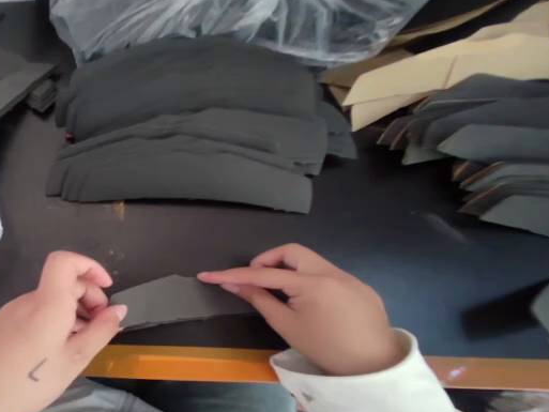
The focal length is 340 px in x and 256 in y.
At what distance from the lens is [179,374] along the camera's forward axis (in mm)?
248

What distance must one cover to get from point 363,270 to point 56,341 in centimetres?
27.7

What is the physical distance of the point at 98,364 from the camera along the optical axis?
0.218 m

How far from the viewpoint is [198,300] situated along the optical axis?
274mm

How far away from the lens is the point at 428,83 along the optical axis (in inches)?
17.76

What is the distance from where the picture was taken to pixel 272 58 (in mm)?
368

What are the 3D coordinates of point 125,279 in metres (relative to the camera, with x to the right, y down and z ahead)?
(-0.109, 0.077, 0.271)

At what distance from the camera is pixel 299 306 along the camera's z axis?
259 millimetres

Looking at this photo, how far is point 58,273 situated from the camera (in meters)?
0.159

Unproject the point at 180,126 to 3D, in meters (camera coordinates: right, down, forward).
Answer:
(-0.073, -0.092, 0.316)

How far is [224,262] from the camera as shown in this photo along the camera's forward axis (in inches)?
12.41

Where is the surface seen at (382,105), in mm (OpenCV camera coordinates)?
(83, -118, 448)

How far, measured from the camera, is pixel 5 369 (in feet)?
0.359
